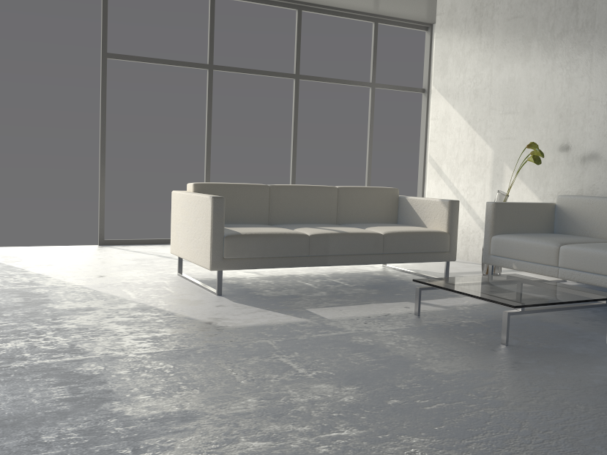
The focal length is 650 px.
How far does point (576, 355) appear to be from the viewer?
288cm

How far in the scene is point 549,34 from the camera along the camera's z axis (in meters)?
5.13

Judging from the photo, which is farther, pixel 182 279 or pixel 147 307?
pixel 182 279

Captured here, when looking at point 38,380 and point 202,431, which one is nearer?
point 202,431

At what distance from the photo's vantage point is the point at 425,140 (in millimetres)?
7593

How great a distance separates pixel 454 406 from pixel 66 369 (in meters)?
1.38

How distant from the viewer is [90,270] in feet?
15.0

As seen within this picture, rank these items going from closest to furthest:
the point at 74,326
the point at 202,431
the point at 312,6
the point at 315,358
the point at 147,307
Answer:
the point at 202,431 → the point at 315,358 → the point at 74,326 → the point at 147,307 → the point at 312,6

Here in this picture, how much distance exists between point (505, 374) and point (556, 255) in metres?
1.76

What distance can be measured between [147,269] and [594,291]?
2.95 meters

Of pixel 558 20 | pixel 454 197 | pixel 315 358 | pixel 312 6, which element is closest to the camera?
pixel 315 358

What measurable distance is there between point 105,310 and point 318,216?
1921 millimetres

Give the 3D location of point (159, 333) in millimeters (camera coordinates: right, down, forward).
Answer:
(-652, 480, 2933)

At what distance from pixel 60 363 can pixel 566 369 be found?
6.53ft

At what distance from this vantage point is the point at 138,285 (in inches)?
160

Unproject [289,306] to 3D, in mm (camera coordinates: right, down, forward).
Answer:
(-79, 441, 3645)

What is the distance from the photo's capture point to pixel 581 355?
2.87 meters

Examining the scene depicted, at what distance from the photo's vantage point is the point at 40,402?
2025mm

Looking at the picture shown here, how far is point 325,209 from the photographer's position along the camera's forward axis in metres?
4.83

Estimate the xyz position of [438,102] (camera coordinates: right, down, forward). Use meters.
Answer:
(1.30, -1.21, 6.29)

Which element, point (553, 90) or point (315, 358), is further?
point (553, 90)

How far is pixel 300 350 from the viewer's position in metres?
2.76

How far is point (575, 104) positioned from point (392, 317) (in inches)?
101
